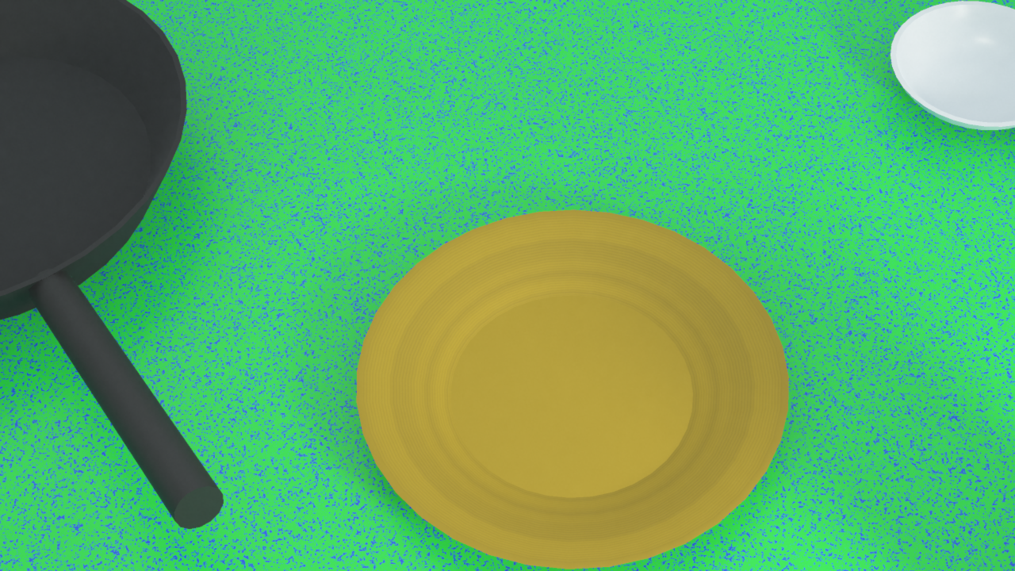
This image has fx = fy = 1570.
**Question:** Camera distance of the plate @ (572, 389), in metres? Digits only.
**Answer:** 0.743

**Question:** Which is farther out, pixel (409, 465) or the bowl @ (960, 63)?
**Answer:** bowl @ (960, 63)

**Question:** depth of pixel (39, 185)
In metres, please. Digits only.
**Answer:** 0.831

